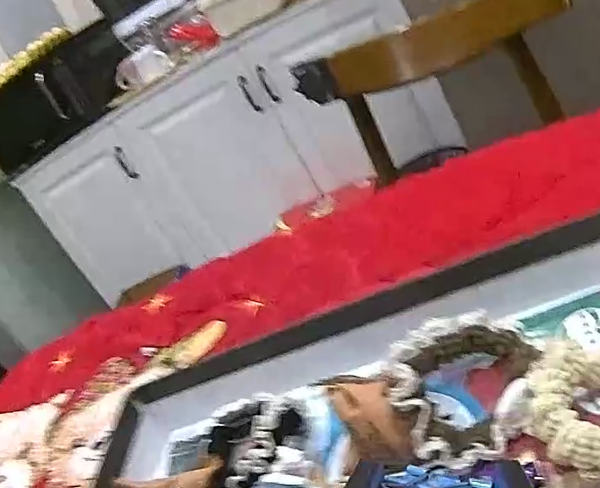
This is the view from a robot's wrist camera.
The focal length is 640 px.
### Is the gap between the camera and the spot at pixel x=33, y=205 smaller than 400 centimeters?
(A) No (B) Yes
B

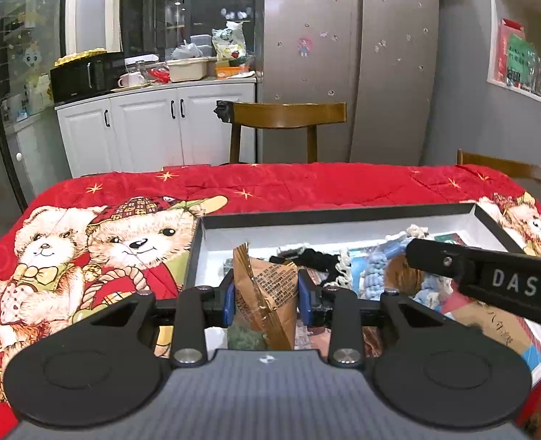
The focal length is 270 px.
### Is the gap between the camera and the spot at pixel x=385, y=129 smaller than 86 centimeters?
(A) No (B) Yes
A

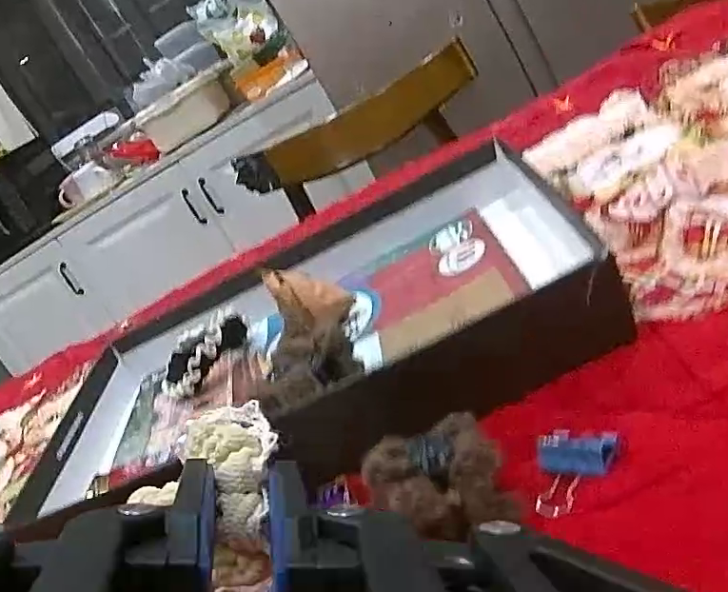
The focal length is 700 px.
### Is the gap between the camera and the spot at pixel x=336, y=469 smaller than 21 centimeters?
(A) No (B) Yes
A

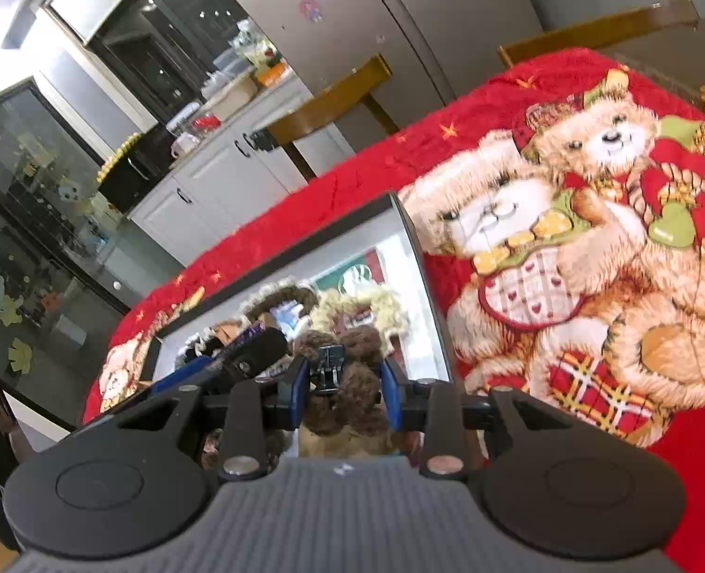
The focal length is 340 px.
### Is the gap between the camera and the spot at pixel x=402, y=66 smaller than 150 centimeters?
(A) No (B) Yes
B

